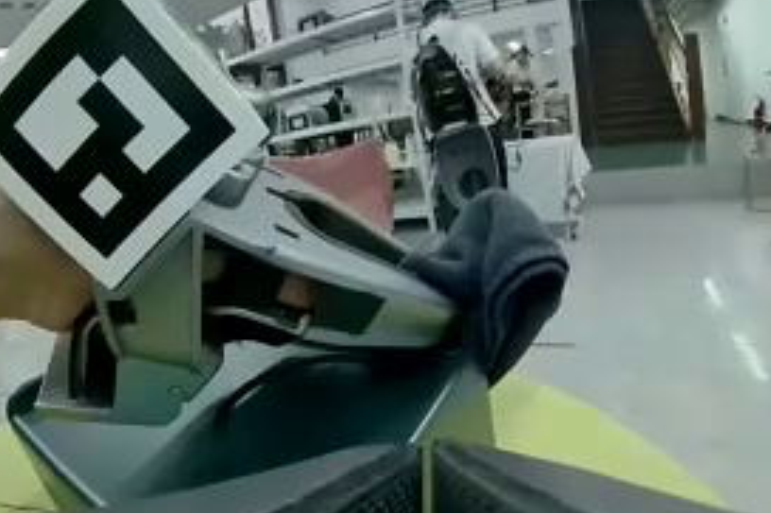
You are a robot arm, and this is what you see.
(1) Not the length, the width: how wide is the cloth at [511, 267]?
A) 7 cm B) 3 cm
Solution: A
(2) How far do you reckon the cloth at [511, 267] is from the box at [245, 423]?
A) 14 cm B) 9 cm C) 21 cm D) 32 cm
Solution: A
